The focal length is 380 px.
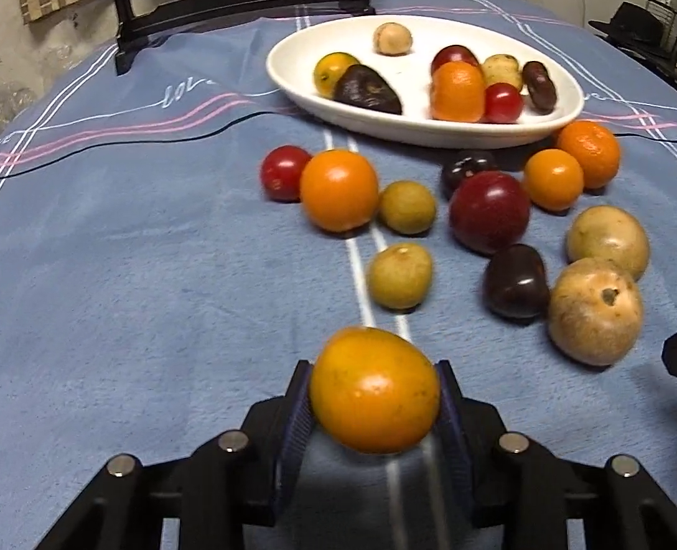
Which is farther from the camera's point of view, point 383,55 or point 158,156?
point 383,55

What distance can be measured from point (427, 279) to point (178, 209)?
0.468 ft

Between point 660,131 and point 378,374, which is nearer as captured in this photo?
point 378,374

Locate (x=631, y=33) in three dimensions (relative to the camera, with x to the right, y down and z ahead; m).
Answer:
(0.945, -0.808, 0.786)

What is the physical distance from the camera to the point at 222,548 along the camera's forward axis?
49 millimetres

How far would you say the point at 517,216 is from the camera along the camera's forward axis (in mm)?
156

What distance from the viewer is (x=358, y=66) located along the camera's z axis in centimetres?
22.2

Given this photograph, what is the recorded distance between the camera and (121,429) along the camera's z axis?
0.125 metres

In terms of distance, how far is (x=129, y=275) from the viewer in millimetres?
173

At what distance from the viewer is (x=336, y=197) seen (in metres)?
0.167

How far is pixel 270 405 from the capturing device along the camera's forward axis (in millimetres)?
95

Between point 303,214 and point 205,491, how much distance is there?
15.1 centimetres

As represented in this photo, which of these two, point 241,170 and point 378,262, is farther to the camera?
point 241,170

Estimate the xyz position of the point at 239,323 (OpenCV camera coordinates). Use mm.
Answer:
(-41, 20, 156)

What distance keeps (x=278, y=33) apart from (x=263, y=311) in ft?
1.319

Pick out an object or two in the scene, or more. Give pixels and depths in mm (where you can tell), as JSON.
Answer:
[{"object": "table", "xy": [123, 282], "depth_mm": 171}, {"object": "small orange", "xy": [375, 389], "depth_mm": 93}, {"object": "half-filled white dish", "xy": [303, 86]}]

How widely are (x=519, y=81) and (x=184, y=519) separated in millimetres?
318

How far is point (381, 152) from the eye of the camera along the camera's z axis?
214 millimetres
